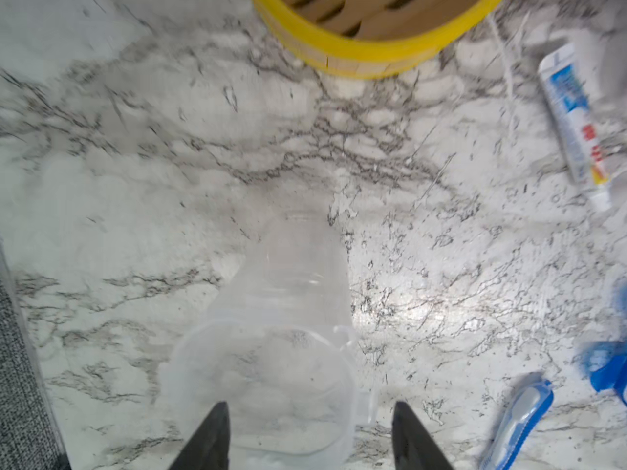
Q: Report fingertip-to-toothpaste tube near (565, 94) range.
A) 116 mm B) 239 mm
A: B
